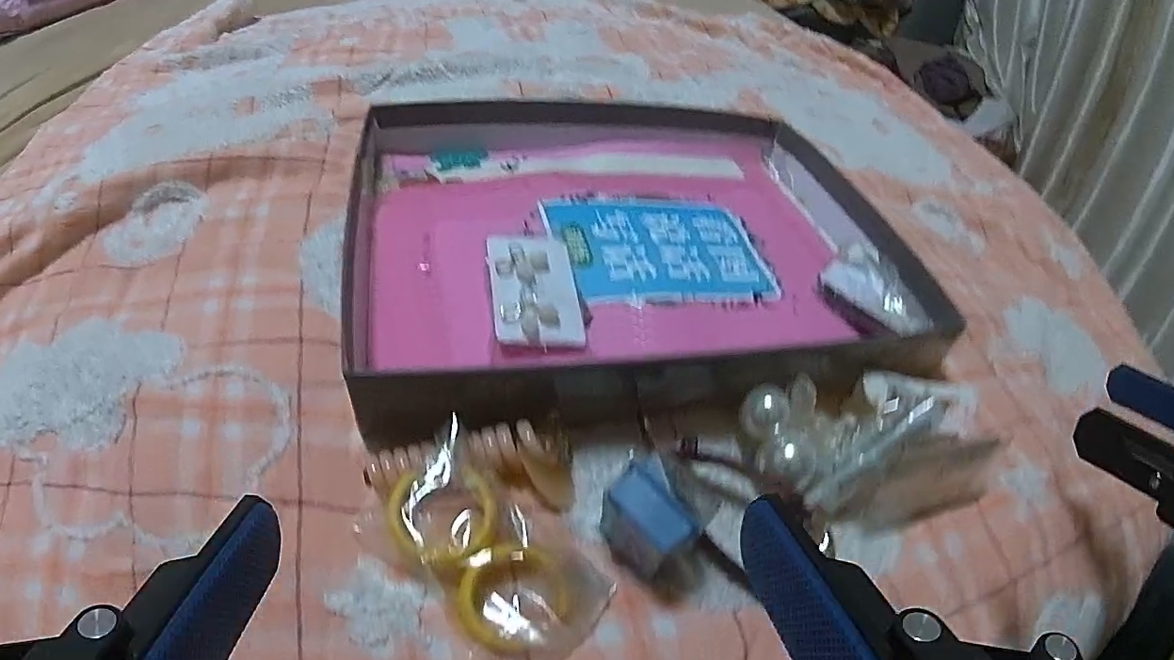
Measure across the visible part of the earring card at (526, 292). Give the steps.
Physical span ≈ 4.1 cm
Endpoints: (492, 296), (577, 288)
Apparent span = √((577 − 492)² + (296 − 288)²) = 85 px
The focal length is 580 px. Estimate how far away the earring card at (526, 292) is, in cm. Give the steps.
Distance from the camera = focal length × physical span / apparent span = 580 × 4.1 / 85 = 28.0 cm
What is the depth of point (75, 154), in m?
0.387
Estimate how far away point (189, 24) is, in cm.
58.4
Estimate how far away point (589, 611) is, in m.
0.181
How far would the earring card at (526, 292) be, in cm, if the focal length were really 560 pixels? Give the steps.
Distance from the camera = focal length × physical span / apparent span = 560 × 4.1 / 85 = 27.0 cm
